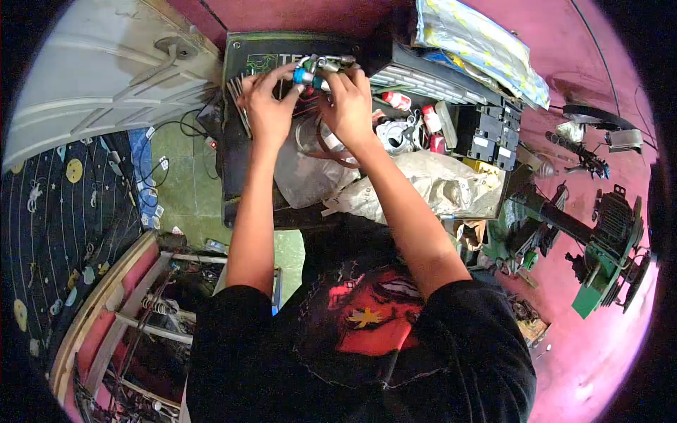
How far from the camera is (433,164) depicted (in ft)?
1.526

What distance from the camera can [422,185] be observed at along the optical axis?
0.531 m

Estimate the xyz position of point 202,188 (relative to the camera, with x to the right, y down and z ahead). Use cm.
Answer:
(-82.3, -15.1, 119.3)

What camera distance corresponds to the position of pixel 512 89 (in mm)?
250

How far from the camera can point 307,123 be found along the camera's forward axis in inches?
18.76

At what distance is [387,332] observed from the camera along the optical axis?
0.219 m

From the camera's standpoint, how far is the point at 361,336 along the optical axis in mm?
231

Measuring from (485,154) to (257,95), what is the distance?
614 millimetres

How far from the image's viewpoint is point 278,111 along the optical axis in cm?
30.2

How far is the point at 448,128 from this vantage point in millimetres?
493

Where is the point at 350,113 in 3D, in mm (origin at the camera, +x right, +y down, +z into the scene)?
(28, -154, 312)

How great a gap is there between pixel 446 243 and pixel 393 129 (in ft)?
1.008

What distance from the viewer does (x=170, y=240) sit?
119.0 cm

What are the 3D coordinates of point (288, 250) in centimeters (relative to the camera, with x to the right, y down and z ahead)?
(-30.5, 26.2, 147.3)
